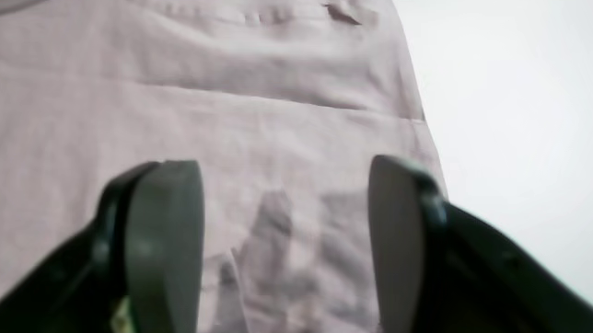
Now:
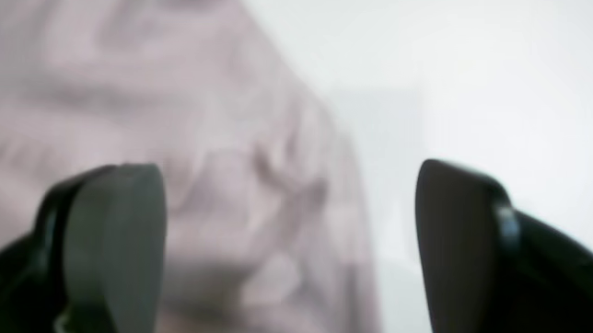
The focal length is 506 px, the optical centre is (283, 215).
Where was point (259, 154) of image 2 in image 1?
[332, 4]
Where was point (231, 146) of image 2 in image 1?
[314, 1]
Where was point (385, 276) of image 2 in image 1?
[423, 78]
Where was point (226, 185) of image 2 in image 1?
[314, 26]
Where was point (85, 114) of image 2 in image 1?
out of view
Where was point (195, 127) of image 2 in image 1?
out of view
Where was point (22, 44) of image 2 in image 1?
out of view
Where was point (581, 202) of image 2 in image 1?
[545, 30]
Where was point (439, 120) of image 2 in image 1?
out of view
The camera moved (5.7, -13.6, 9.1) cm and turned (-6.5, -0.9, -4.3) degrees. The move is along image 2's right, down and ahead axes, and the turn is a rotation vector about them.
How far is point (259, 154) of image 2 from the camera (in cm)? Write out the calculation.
In image 1: (332, 4)
Lens distortion: small
Corrected for the turn = (332, 4) rotated by (6.5, 0.9, 4.3) degrees = (362, -63)
Parallax in y = -63 - 154 = -217 px
Pixels from centre = -63 - 215 = -278 px
Depth = (focal length * move down - pixels from centre * move ahead) / parallax = (506 * (-13.6) - (-278) * 9.1) / (-217) = (-6881.6 - (-2529.8)) / (-217) = -4351.8 / (-217) = 20.1 cm
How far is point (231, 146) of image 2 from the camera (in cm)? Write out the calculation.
In image 1: (314, 1)
Lens distortion: small
Corrected for the turn = (314, 1) rotated by (6.5, 0.9, 4.3) degrees = (343, -67)
Parallax in y = -67 - 146 = -213 px
Pixels from centre = -67 - 215 = -282 px
Depth = (focal length * move down - pixels from centre * move ahead) / parallax = (506 * (-13.6) - (-282) * 9.1) / (-213) = (-6881.6 - (-2566.2)) / (-213) = -4315.4 / (-213) = 20.3 cm
